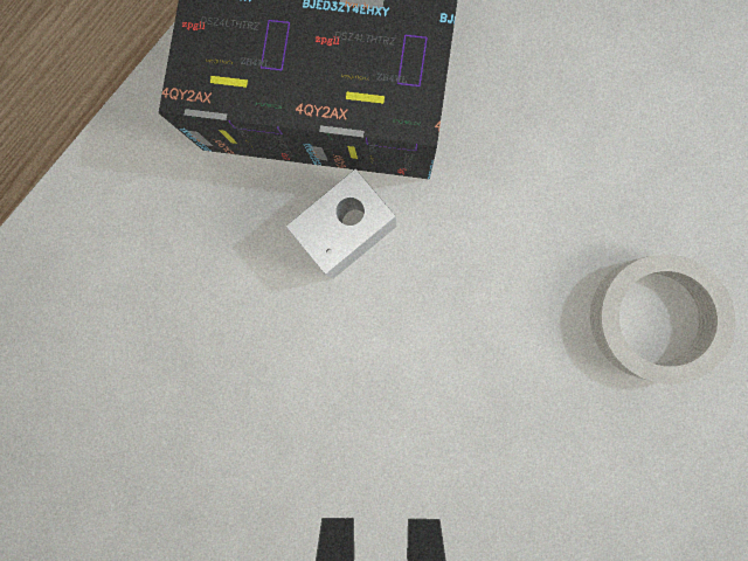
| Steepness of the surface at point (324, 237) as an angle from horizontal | 0° |
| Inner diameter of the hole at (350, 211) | 0.02m |
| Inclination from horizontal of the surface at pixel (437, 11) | 0° |
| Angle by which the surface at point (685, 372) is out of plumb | 89° |
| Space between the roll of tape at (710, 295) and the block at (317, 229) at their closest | 0.18m |
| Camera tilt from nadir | 5° |
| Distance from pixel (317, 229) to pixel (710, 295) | 0.32m |
